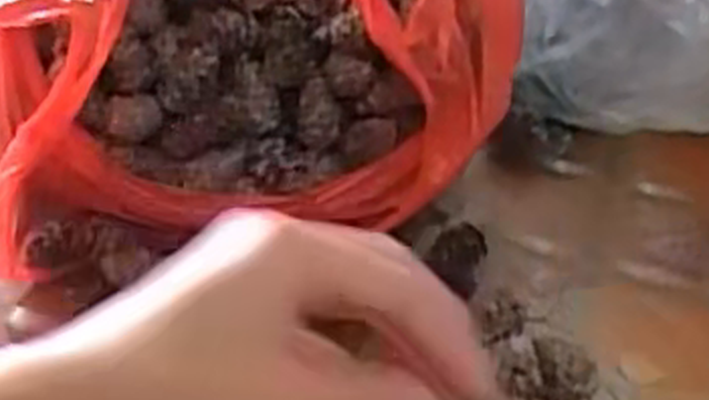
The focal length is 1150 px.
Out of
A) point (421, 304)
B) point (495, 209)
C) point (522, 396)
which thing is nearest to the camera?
point (421, 304)

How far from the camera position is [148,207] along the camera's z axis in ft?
1.701

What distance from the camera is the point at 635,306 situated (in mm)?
595

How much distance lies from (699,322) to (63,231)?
0.311m

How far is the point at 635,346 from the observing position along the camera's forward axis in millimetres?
565

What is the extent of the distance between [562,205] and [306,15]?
0.202 m

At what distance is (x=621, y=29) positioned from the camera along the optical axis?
2.224 ft

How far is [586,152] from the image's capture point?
0.704 metres

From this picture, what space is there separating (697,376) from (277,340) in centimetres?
31.7

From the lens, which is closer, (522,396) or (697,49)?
(522,396)

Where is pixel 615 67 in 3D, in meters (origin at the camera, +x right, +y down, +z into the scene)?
(0.144, -0.075, 0.679)

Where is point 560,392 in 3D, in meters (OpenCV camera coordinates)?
(0.087, 0.083, 0.514)

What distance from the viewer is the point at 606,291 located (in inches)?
23.63

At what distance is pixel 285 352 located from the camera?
0.303 metres

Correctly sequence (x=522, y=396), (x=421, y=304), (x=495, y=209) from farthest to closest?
(x=495, y=209) > (x=522, y=396) > (x=421, y=304)

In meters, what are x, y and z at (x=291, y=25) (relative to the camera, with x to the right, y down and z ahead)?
(-0.029, -0.080, 0.530)

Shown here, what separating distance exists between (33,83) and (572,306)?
28.0 centimetres

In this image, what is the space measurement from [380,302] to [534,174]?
0.377m

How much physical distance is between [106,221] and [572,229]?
25.5cm

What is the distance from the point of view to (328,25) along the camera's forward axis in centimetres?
51.8

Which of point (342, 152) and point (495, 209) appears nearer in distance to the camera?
point (342, 152)

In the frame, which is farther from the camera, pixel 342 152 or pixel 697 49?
pixel 697 49

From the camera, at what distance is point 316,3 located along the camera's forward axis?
0.533m
